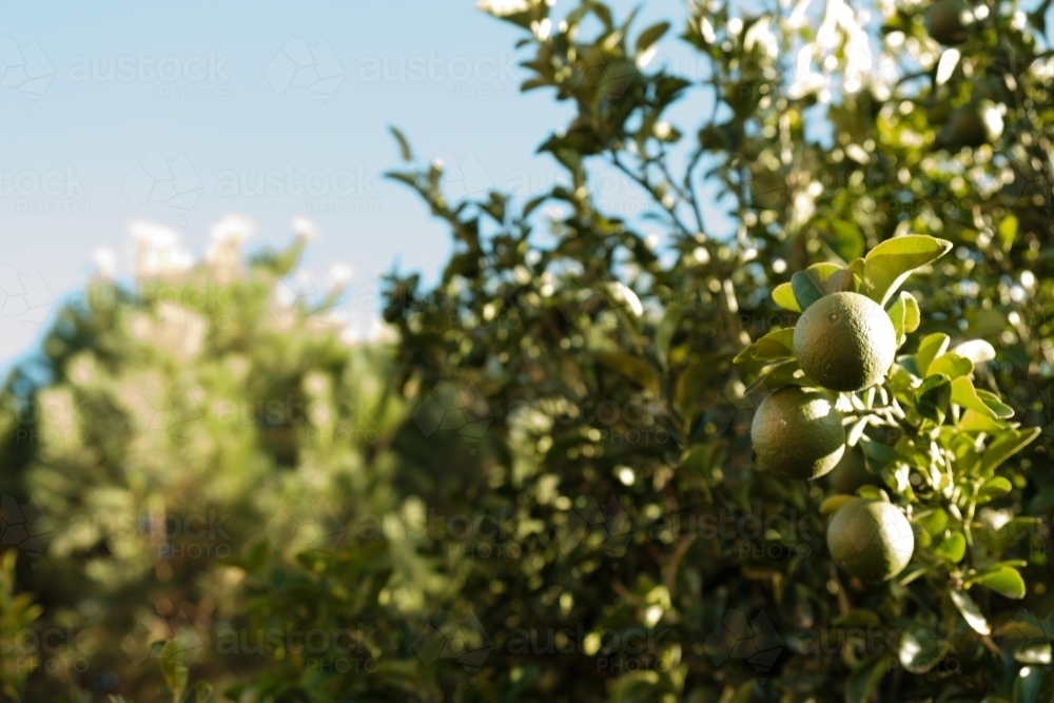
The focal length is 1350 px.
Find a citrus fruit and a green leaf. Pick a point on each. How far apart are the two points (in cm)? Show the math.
Citrus fruit: pixel (844, 342), depth ≈ 80.3 cm
Green leaf: pixel (899, 262), depth ≈ 86.3 cm
Difference in the image plane ≈ 7.1 cm
Depth difference = 86.3 - 80.3 = 6.0 cm
Total distance = √(difference in the image plane² + depth difference²) = √(7.1² + 6.0²) = 9.3 cm
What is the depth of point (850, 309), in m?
0.817
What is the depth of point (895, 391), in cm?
92.3
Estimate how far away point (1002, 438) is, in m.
0.928
